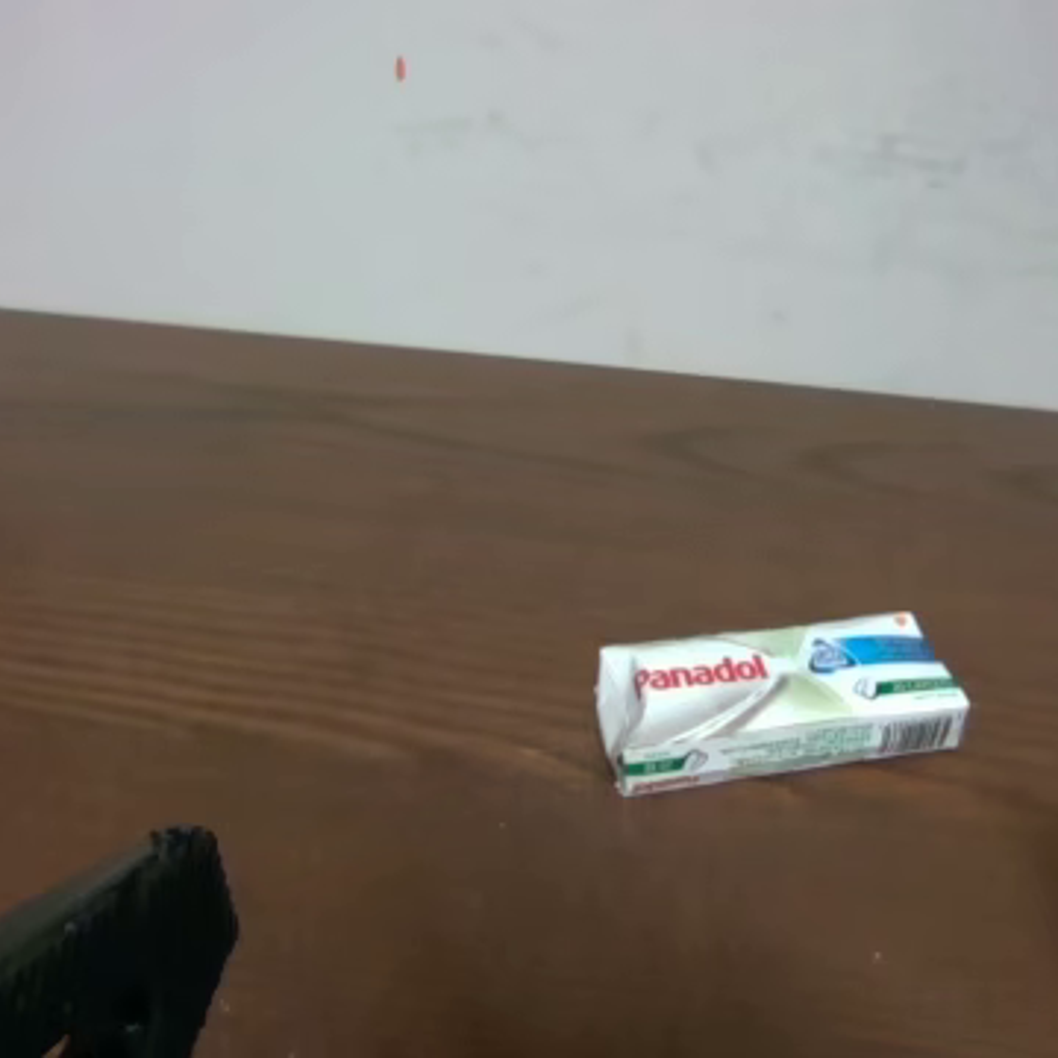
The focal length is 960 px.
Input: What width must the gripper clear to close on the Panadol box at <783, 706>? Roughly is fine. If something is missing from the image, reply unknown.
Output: 5 cm.
